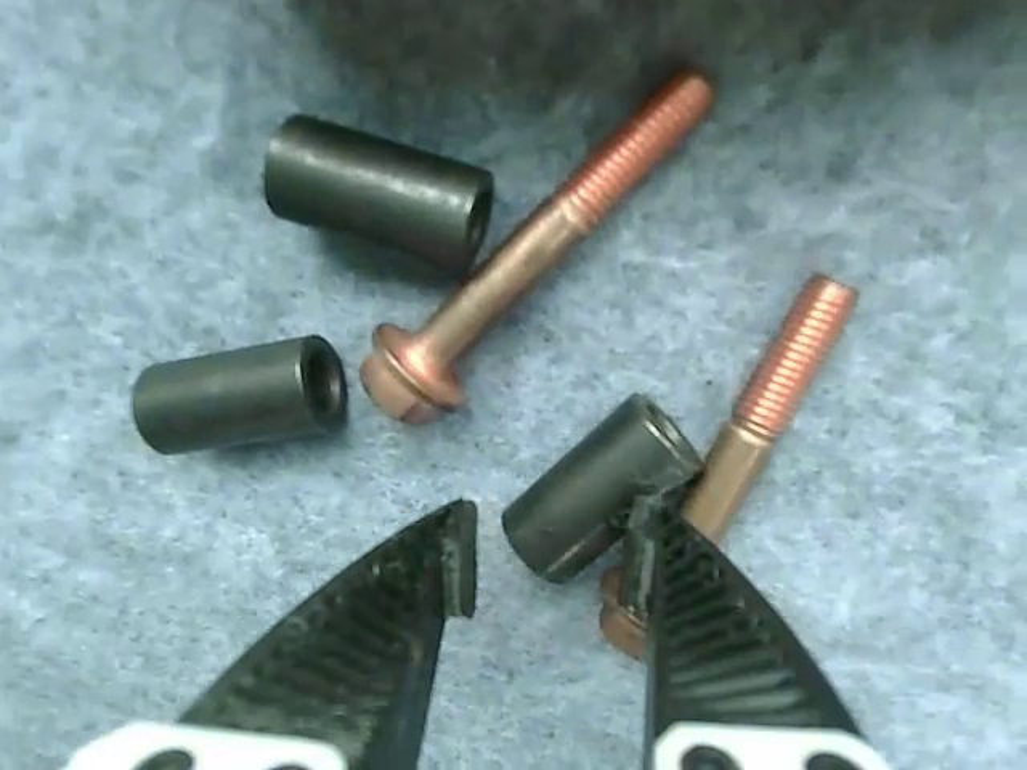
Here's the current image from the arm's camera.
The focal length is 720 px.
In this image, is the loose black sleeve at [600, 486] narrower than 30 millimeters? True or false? true
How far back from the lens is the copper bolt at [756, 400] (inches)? About 4.8 inches.
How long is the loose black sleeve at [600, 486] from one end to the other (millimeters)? Roughly 36 millimeters at its longest.
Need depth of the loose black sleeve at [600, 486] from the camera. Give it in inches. It's 4.8 inches away.
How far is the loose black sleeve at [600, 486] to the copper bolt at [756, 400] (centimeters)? About 3.0 centimeters apart.
